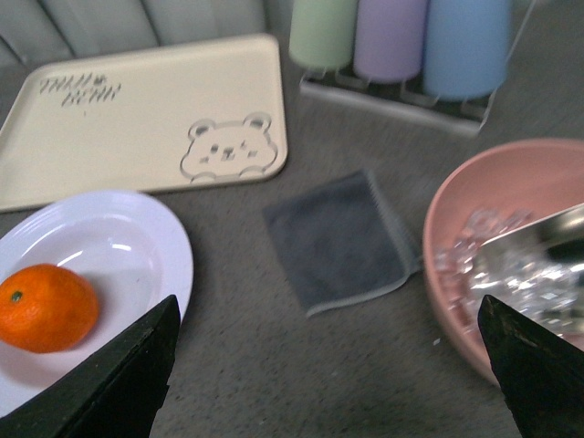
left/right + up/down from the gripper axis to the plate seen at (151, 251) Shift 0.146m left and 0.131m down.
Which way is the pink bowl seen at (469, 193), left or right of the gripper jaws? Pretty sure it's right.
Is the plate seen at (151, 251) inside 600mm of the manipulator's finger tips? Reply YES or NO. YES
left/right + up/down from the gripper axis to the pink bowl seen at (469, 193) Move the gripper 0.135m right and 0.056m down.
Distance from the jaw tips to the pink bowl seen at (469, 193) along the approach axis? 0.191m ahead.
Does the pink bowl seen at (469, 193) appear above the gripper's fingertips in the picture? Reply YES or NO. YES.
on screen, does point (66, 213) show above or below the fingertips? In the shot, point (66, 213) is above the fingertips.
